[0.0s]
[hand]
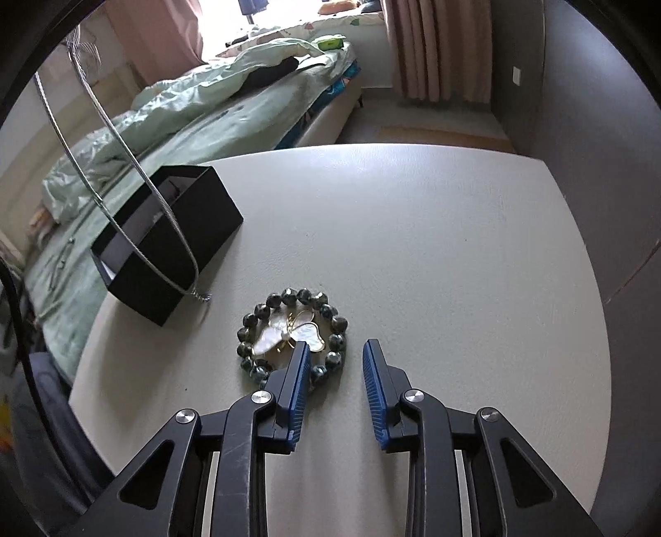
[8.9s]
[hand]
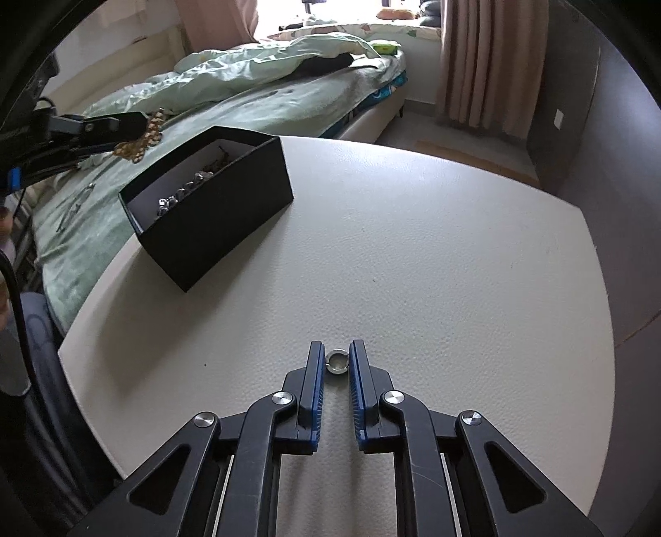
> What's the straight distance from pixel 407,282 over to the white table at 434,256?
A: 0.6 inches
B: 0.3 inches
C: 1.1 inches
C
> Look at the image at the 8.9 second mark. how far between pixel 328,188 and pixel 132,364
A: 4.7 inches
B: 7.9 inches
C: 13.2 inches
B
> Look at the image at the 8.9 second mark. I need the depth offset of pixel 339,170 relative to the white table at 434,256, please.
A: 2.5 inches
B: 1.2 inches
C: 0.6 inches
A
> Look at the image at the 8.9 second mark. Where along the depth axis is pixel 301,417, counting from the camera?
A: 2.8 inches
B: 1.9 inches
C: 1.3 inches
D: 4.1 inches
A
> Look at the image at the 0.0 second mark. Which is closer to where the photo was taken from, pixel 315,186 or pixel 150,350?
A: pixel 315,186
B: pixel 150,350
B
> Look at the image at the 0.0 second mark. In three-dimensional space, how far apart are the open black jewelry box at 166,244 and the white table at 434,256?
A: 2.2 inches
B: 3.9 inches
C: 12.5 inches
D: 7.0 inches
D
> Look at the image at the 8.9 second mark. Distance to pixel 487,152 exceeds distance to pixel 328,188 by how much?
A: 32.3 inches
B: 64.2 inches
A
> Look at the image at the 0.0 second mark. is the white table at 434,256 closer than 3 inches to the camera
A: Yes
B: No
B
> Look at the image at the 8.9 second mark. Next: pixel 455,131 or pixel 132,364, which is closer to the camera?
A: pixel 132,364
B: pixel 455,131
A
